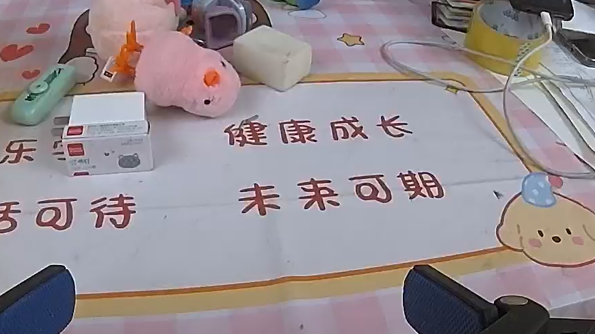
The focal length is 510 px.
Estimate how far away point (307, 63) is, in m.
0.417
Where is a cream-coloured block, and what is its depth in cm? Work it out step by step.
Position in the image: (273, 57)
Opposite edges: (234, 42), (307, 73)
Span in pixels = √((307 − 234)² + (73 − 42)²) = 79 px
Physical span ≈ 6.5 cm
Depth = focal length × physical span / span in pixels = 510 × 6.5 / 79 = 42.0 cm
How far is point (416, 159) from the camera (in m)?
0.347
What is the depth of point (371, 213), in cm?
30.5
